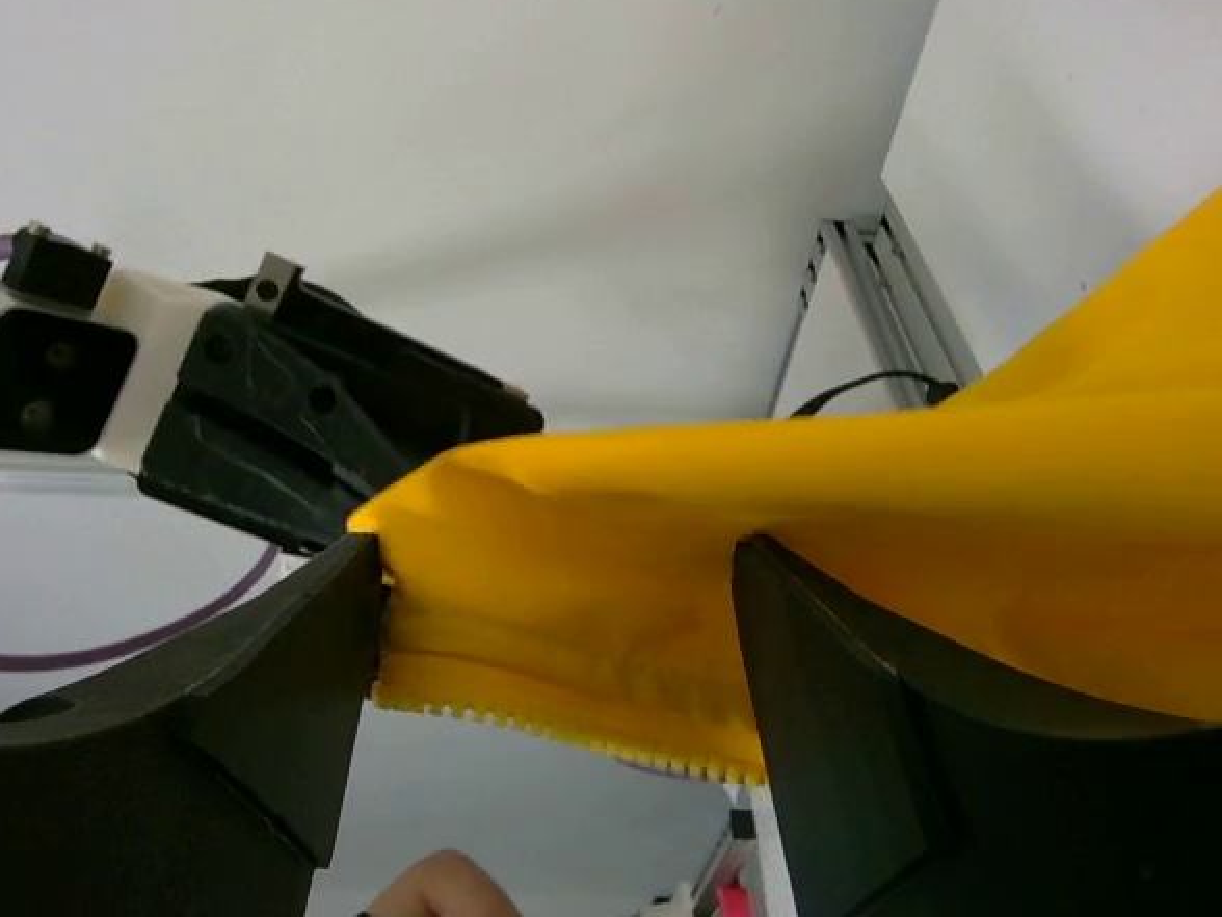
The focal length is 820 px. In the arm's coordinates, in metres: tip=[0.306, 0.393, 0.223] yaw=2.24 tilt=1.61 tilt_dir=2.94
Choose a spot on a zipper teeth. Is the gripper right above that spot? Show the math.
Zipper teeth: pixel (707, 770)
Where the gripper would land: (592, 548)
Gap right in the image ≈ -0.038 m, after correcting for the viewing angle (in raw pixels, the point is right of the landing spot)
Gap up in the image ≈ -0.002 m
Image right, in the arm's axes = (cos(yaw), sin(yaw)) = (cos(2.24), sin(2.24)) = (-0.620, 0.784)
Image up, in the arm's axes = (-sin(yaw), cos(yaw)) = (-0.784, -0.620)
Move = gap right · image right + gap up · image up = -0.038 · (-0.620, 0.784) + (-0.002) · (-0.784, -0.620) = (0.025, -0.029) m
Target = tip + move = (0.306, 0.393) + (0.025, -0.029) = (0.331, 0.364) m
Distance to move = √(0.025² + (-0.029)²) = 0.038 m
Lined up (within 0.02 m)? 0.038 ≥ 0.02, so no
